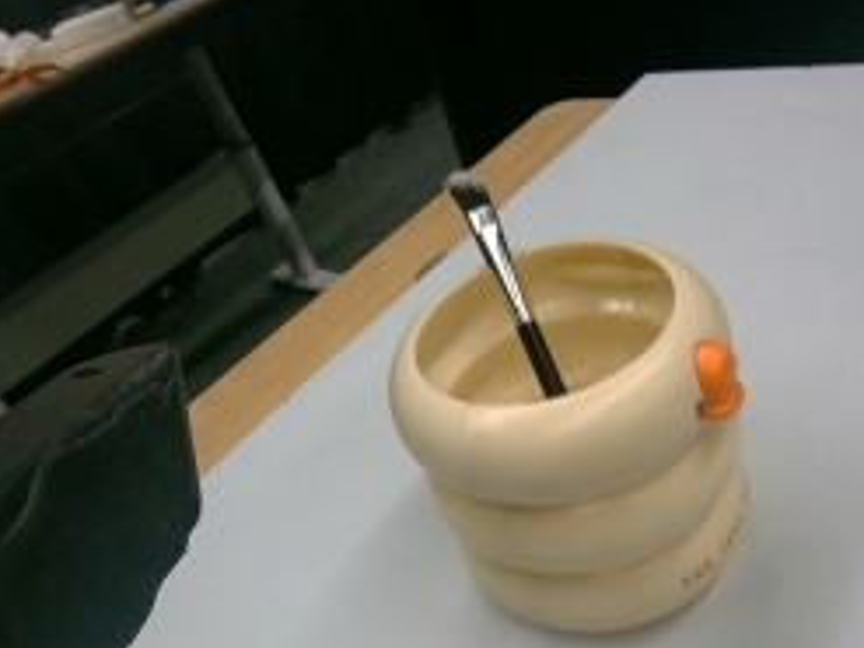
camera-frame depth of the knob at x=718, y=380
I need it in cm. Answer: 19.8 cm
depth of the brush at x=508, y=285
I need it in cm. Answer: 24.1 cm
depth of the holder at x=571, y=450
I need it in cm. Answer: 19.4 cm
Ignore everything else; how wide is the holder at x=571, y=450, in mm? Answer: 98 mm
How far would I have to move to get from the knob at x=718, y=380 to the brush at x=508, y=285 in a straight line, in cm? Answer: 7.6 cm
